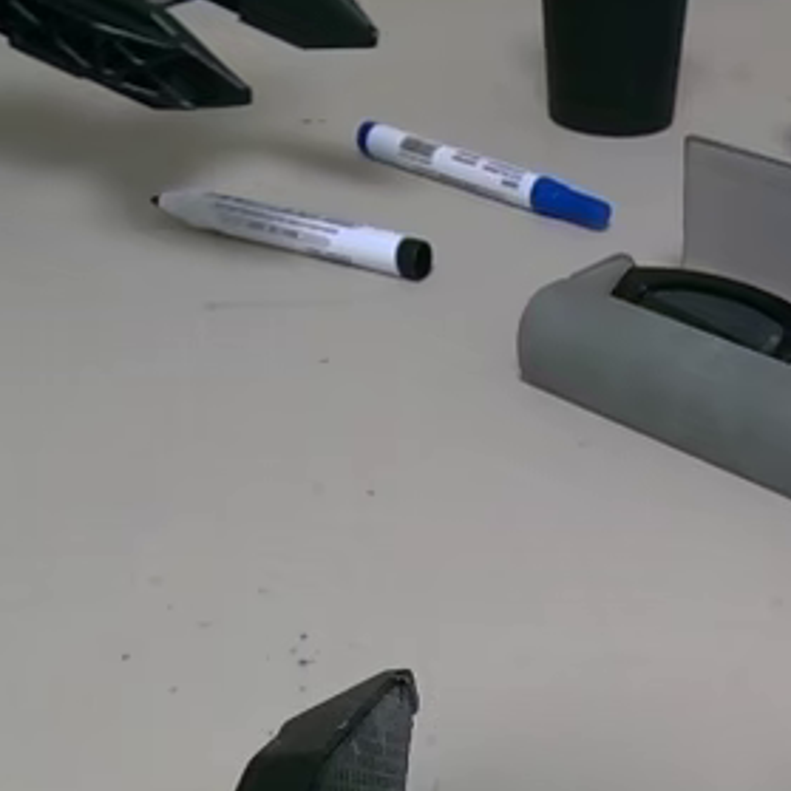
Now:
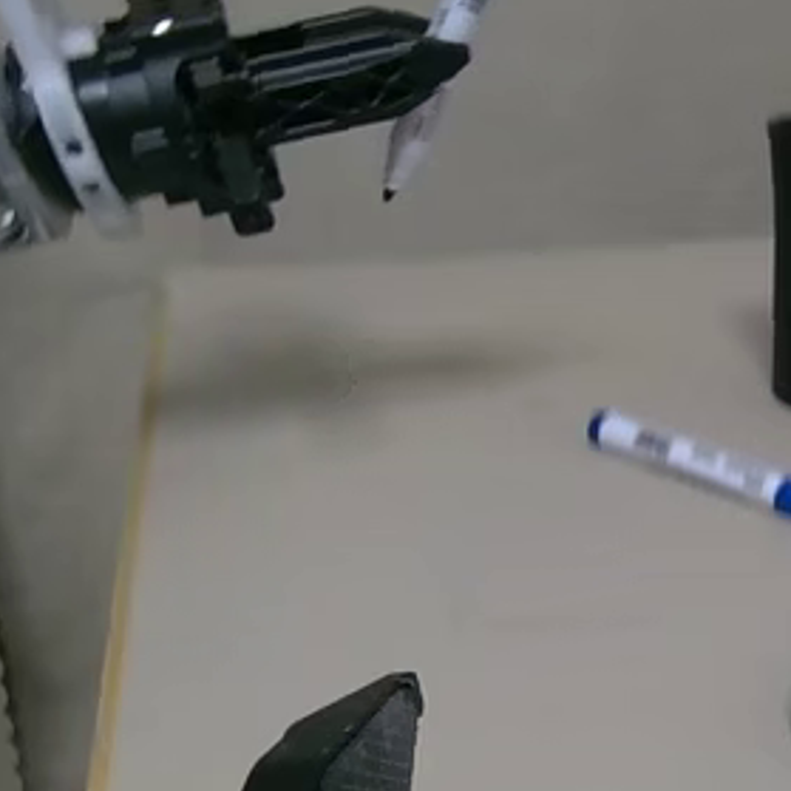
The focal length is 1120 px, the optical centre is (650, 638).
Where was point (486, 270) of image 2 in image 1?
hidden
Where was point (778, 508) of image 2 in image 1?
[534, 205]
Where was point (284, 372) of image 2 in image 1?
[49, 93]
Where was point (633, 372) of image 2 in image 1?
[412, 97]
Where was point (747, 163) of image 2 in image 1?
out of view
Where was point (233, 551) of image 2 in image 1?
out of view
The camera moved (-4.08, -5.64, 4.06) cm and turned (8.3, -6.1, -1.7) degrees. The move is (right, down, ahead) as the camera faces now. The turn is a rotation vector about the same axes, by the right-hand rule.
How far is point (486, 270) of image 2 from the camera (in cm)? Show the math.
In image 1: hidden, so can't triangulate
Depth ≈ 68.4 cm
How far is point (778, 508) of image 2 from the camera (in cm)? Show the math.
In image 1: (534, 205)
Lens distortion: small
Without the rotation = (534, 205) rotated by (-8.3, 6.1, 1.7) degrees = (666, 383)
Shift in y = 383 - 508 = -125 px
Pixels from centre = 383 - 638 = -255 px
Depth = (focal length × move down - pixels from centre × move ahead) / shift = (1120 × (-5.64) - (-255) × 4.06) / (-125) = (-6316.8 - (-1035.3)) / (-125) = -5281.5 / (-125) = 42.3 cm
